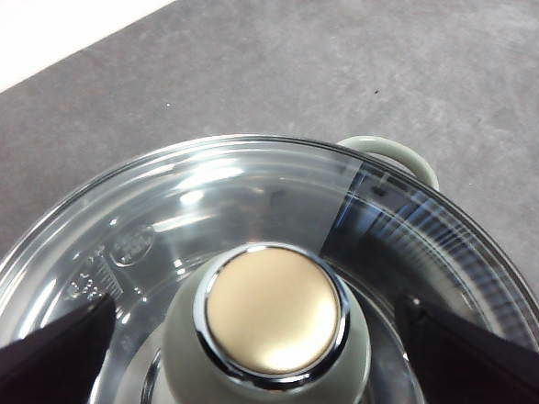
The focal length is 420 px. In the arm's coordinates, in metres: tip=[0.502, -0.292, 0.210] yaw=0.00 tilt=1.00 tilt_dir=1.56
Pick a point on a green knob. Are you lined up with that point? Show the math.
Green knob: at (267, 342)
Going straight down, the gripper lands at: (255, 305)
Error right in the picture ≈ 0.003 m
Error up in the picture ≈ -0.014 m
Picture right, in the arm's axes = (cos(yaw), sin(yaw)) = (cos(0.00), sin(0.00)) = (1.000, 0.000)
Picture up, in the arm's axes = (-sin(yaw), cos(yaw)) = (0.000, 1.000)
Move = error right × picture right + error up × picture up = 0.003 × (1.000, 0.000) + (-0.014) × (0.000, 1.000) = (0.003, -0.014) m
Target = tip + move = (0.502, -0.292) + (0.003, -0.014) = (0.505, -0.306) m
Distance to move = √(0.003² + (-0.014)²) = 0.014 m
Lined up (within 0.02 m)? 0.014 < 0.02, so yes
